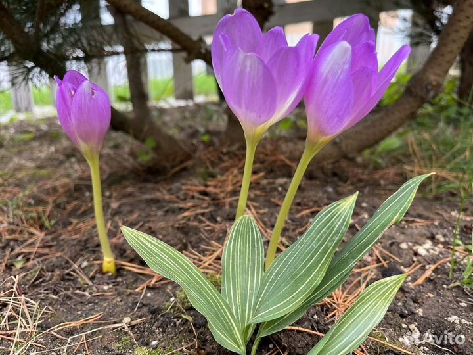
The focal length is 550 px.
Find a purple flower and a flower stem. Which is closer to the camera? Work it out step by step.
Purple flower: pixel (259, 70), depth ~ 32.7 cm
Flower stem: pixel (289, 200), depth ~ 37.5 cm
Comparison: 32.7 < 37.5
Closer to the camera: purple flower
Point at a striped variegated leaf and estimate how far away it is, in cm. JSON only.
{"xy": [353, 252], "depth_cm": 35.7}
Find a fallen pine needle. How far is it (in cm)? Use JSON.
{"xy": [429, 272], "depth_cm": 46.3}
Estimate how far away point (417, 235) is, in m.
0.521
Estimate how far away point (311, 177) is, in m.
0.657
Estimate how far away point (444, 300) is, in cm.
43.1
